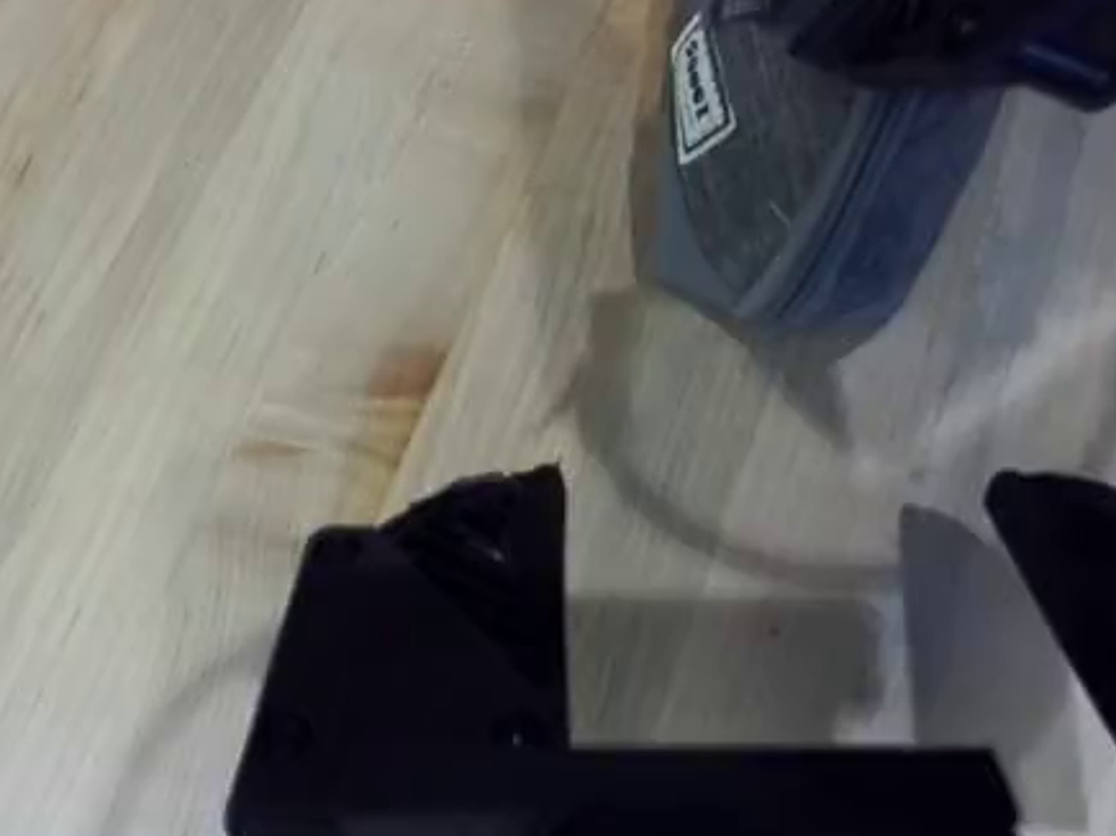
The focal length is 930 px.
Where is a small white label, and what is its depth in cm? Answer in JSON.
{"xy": [696, 67], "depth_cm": 24.8}
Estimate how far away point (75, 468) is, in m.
0.264
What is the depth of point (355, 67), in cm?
29.9
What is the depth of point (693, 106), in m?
0.249
